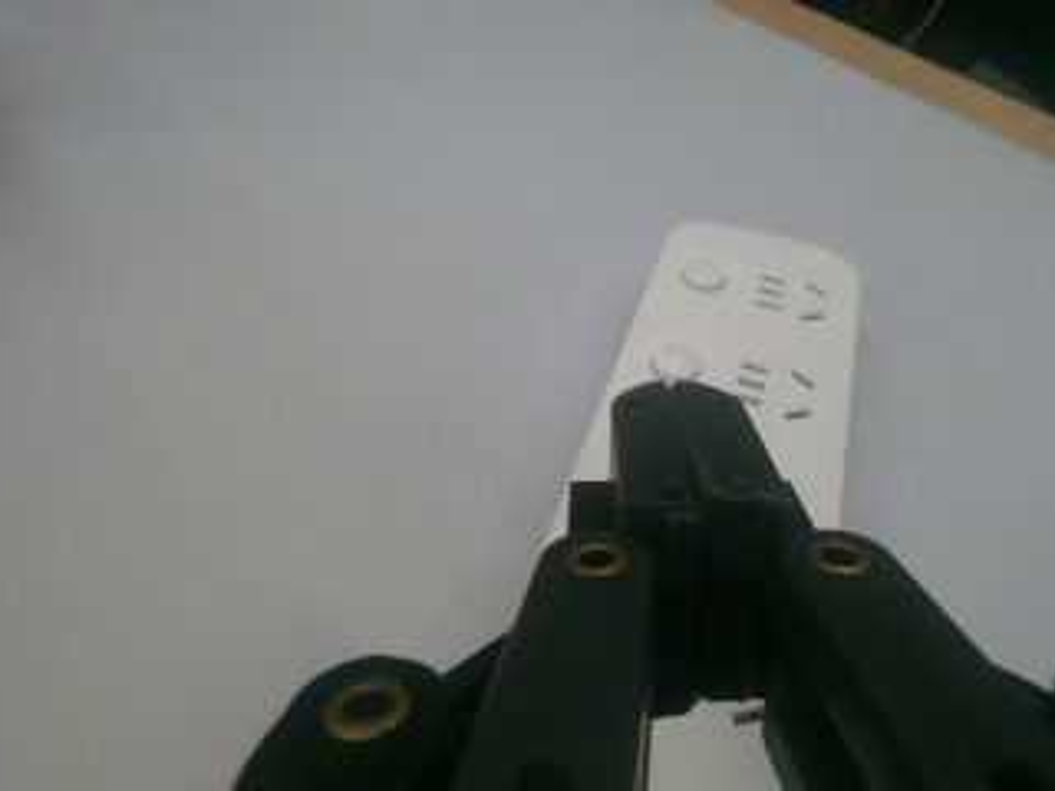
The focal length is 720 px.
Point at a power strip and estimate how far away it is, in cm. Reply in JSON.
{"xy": [750, 301], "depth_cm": 23.5}
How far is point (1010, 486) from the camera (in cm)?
23.0
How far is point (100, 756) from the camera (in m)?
0.160
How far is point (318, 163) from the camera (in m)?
0.318
